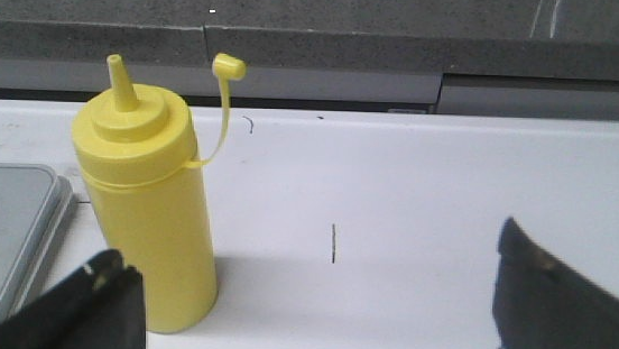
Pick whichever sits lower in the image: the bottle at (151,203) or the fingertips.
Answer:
The fingertips
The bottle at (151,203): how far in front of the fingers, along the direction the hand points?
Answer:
Around 0.159m
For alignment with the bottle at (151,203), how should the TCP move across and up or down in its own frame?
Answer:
Left by 0.084m, down by 0.064m
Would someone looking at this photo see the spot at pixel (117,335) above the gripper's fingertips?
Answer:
No
